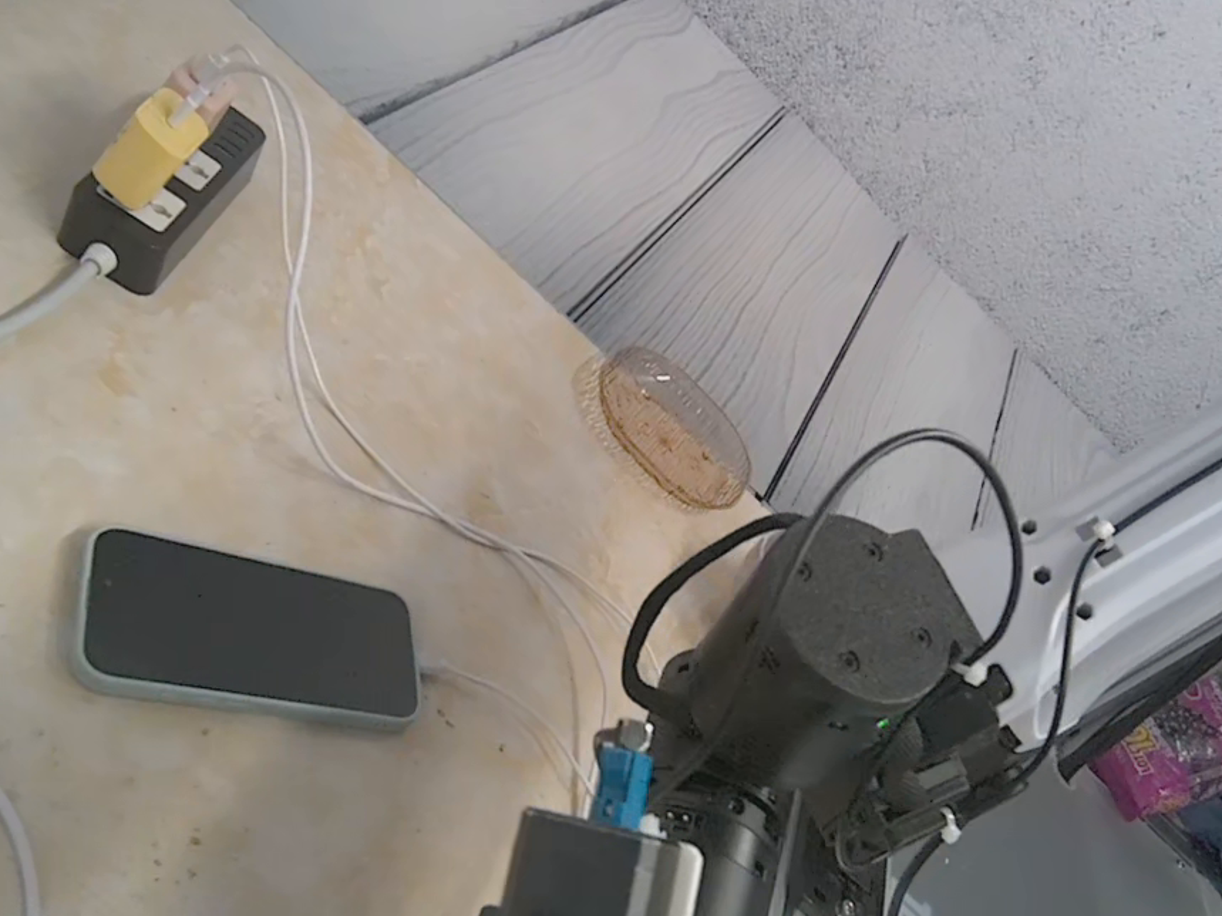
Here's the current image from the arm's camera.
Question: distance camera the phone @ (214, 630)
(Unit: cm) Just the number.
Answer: 40.6

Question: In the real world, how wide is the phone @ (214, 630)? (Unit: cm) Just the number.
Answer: 6.7

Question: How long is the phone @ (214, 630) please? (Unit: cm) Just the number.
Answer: 14.5

